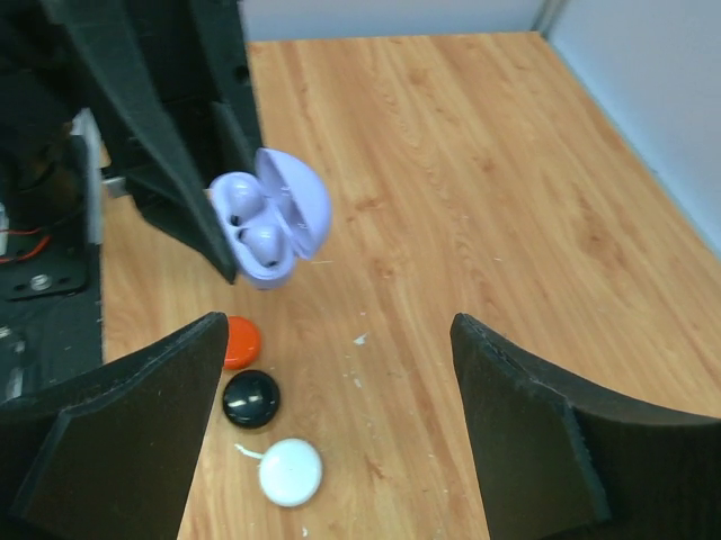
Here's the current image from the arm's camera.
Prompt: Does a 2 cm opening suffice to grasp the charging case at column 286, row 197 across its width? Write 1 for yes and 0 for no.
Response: 0

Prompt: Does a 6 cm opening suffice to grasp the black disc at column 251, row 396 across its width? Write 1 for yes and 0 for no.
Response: 1

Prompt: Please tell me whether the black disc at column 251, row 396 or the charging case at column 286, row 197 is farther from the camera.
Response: black disc

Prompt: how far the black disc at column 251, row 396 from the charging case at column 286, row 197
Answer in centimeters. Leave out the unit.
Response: 24.4

